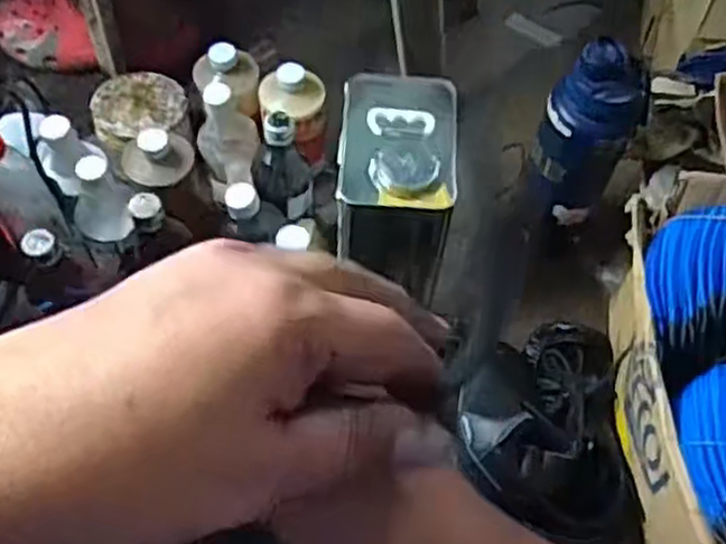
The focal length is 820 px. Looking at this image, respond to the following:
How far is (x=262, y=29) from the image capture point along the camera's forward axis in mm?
1145

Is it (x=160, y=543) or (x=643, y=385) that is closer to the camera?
(x=160, y=543)

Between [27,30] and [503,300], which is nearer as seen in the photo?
[503,300]

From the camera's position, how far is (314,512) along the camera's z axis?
24.6 centimetres

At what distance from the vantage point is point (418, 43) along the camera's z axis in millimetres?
929

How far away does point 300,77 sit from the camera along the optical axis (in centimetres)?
90.7

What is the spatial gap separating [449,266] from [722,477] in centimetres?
40.7

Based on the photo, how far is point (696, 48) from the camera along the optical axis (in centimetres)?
88.8

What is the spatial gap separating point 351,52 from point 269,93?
11.46 inches

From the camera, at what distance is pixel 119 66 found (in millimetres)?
1000

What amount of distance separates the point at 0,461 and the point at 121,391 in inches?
1.06

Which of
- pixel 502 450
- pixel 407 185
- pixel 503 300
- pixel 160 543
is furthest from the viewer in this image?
pixel 503 300

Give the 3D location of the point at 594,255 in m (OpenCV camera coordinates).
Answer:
(0.268, -0.019, 0.939)

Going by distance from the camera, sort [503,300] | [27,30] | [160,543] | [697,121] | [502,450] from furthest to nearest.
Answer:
1. [27,30]
2. [503,300]
3. [697,121]
4. [502,450]
5. [160,543]

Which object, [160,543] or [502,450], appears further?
[502,450]

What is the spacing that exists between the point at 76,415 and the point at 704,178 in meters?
0.695

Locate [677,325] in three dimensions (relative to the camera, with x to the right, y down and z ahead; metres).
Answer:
(0.259, 0.044, 0.664)

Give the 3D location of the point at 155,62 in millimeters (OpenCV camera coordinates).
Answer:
(-286, -289, 1140)

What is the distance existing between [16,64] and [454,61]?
0.578 meters

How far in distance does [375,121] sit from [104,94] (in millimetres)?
367

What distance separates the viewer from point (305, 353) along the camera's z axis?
0.201m

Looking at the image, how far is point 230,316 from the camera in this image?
0.632ft

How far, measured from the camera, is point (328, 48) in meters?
1.165
